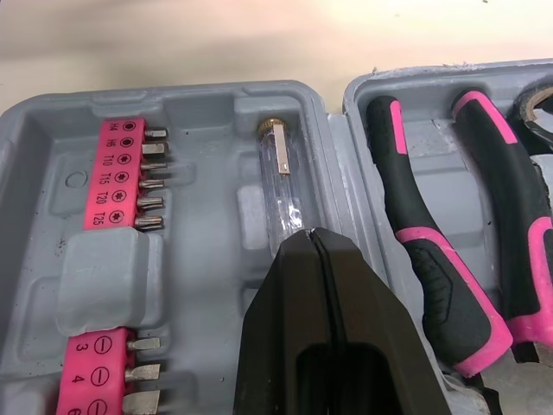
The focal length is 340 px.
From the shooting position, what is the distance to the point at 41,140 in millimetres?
132

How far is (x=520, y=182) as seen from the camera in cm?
11.6

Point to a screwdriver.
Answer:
[281, 177]

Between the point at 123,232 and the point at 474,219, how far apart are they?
0.400 feet

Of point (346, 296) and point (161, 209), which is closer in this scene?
point (346, 296)

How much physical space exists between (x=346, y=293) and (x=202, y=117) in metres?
0.101

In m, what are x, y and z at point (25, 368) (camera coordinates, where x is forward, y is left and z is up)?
(0.100, 0.076, -0.048)

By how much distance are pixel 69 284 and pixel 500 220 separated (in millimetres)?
142

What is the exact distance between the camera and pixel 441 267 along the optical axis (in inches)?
4.05

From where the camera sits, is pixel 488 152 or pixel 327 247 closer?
pixel 327 247

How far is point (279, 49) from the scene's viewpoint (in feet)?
0.570

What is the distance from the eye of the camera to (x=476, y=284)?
0.327ft

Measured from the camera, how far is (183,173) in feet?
0.425

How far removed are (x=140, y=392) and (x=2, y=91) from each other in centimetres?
15.3

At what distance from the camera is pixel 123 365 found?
9.1cm

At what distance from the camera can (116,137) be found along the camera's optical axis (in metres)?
0.127

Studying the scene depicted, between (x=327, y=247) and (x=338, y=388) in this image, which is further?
(x=327, y=247)

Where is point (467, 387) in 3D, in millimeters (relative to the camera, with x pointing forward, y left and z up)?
(92, -52, -49)
